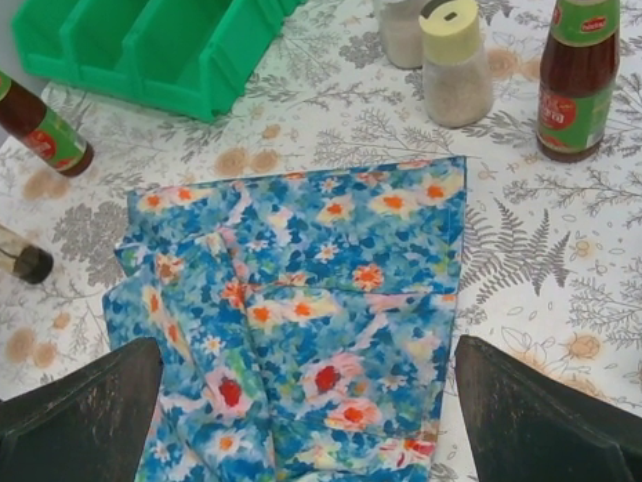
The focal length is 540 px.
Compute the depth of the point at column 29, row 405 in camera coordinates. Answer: approximately 9.0 centimetres
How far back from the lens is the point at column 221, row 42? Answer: approximately 57.8 centimetres
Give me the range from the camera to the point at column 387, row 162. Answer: approximately 53.1 centimetres
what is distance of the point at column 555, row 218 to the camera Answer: approximately 45.2 centimetres
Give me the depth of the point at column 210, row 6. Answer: approximately 69.6 centimetres
